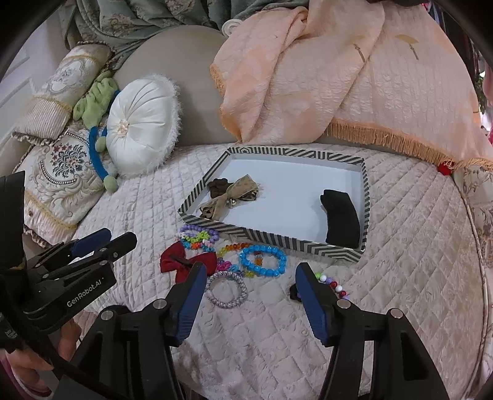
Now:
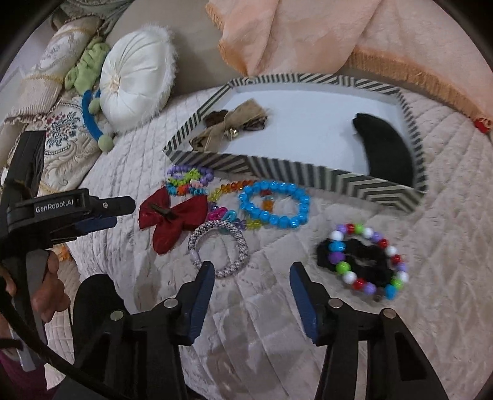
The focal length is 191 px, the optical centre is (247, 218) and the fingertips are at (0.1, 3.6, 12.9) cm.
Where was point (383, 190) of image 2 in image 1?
[334, 251]
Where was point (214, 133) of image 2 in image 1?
[219, 204]
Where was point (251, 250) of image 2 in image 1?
[249, 290]
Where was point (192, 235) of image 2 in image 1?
[208, 280]
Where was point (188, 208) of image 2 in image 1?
[202, 260]
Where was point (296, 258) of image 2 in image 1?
[278, 294]
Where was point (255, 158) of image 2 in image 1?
[251, 230]
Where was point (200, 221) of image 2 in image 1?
[212, 270]
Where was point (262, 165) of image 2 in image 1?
[255, 234]
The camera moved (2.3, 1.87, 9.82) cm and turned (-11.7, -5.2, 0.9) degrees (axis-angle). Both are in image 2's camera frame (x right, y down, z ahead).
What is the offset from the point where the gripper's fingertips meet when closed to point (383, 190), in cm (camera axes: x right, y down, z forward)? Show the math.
Same point in image 1: (334, 251)
Lens distortion: too large to triangulate
Depth by eye ≈ 13.3 cm
Right of the camera ≈ 11.7 cm
Down from the camera ≈ -2.4 cm
From the fingertips = (right, down, depth) - fingertips = (11.7, -2.4, 13.3) - (0.1, 3.6, 12.9) = (11.6, -6.0, 0.4) cm
Between the fingers? no
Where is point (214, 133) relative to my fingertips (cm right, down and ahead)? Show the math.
Same point in image 1: (219, 204)
Lens distortion: too large to triangulate
Depth by eye ≈ 23.5 cm
Right of the camera ≈ -4.5 cm
Down from the camera ≈ -11.4 cm
From the fingertips = (right, down, depth) - fingertips = (-4.5, -11.4, 23.5) - (0.1, 3.6, 12.9) = (-4.6, -15.0, 10.6) cm
Between the fingers? no
